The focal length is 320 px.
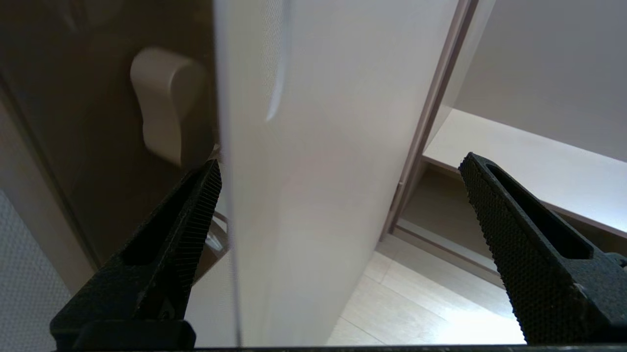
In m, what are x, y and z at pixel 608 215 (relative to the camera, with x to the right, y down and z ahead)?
(0.805, 0.099, 0.866)

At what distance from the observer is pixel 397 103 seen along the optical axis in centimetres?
57.7

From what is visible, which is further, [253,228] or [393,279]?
[393,279]

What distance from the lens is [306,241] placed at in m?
0.399

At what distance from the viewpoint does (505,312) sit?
996 millimetres

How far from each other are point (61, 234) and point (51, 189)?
0.067 ft

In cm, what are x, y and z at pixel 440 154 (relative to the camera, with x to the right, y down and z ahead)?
(41.9, -8.3, 105.6)

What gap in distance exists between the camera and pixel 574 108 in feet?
3.347

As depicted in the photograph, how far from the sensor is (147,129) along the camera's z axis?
0.404 feet

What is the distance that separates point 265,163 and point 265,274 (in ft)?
0.462

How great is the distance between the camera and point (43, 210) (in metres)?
0.106

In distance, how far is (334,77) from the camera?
0.936 feet

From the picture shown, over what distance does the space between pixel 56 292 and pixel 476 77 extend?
4.173ft

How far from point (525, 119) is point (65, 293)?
1.315 m

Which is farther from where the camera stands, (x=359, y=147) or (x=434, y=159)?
(x=434, y=159)

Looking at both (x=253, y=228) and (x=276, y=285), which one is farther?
(x=276, y=285)

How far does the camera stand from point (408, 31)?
0.450 metres

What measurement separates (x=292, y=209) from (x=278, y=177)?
0.063 metres

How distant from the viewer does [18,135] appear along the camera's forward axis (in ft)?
0.298

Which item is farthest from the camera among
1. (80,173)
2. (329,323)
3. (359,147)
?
(329,323)

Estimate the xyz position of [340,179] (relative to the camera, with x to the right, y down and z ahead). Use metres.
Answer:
(0.035, 0.000, 0.432)

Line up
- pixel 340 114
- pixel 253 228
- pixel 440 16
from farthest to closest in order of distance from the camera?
pixel 440 16 > pixel 340 114 > pixel 253 228

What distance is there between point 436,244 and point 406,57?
78.9 centimetres
